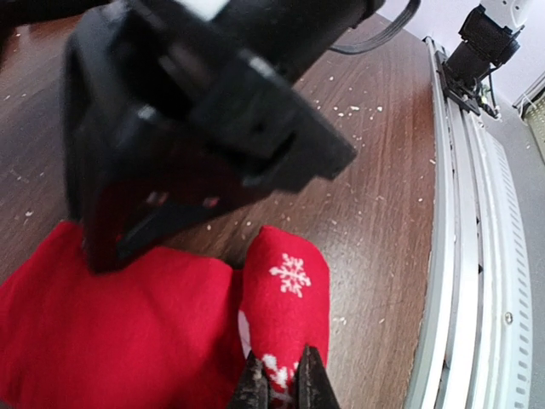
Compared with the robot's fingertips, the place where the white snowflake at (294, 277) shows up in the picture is higher.
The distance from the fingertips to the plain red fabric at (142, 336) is 5.3 centimetres.
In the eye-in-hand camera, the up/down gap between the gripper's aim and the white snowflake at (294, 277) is 2.3 centimetres up.
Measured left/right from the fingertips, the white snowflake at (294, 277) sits 0.4 centimetres right.
